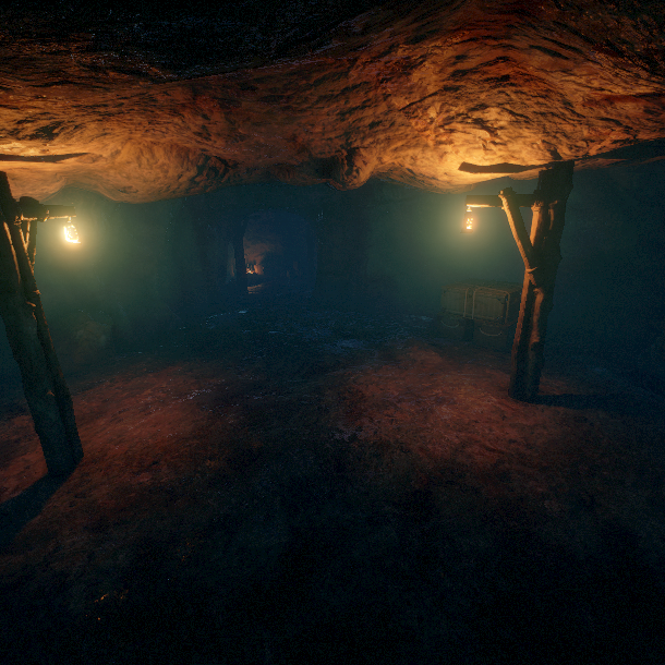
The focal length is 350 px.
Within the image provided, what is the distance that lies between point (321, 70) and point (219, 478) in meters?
5.77

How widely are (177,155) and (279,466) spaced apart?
639cm

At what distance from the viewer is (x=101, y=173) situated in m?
7.51

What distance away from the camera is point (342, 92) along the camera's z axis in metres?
4.41

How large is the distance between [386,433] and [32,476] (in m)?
5.98

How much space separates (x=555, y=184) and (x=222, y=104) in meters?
5.75

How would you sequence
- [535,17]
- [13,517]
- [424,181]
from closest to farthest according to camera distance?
[535,17], [13,517], [424,181]

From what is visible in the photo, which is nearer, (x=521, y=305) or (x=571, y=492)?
(x=571, y=492)

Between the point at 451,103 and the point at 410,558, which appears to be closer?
the point at 410,558

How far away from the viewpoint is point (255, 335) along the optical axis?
484 inches

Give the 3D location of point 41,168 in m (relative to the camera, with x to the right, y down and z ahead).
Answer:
(-5.45, -3.08, 6.41)

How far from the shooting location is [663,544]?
14.0ft

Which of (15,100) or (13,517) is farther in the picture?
(13,517)

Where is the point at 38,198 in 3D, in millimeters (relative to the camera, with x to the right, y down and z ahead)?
(-6428, -2924, 7491)

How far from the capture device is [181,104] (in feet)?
14.9

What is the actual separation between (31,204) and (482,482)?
8164 mm

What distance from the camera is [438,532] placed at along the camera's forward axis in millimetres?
4510

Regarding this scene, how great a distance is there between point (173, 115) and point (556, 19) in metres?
4.64

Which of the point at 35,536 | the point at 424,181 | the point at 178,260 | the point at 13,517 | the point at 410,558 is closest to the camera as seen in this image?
the point at 410,558

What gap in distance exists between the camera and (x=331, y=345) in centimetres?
1109

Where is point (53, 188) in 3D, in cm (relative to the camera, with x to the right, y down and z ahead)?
(-600, -311, 737)

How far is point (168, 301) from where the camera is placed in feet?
48.7

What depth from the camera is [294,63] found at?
135 inches
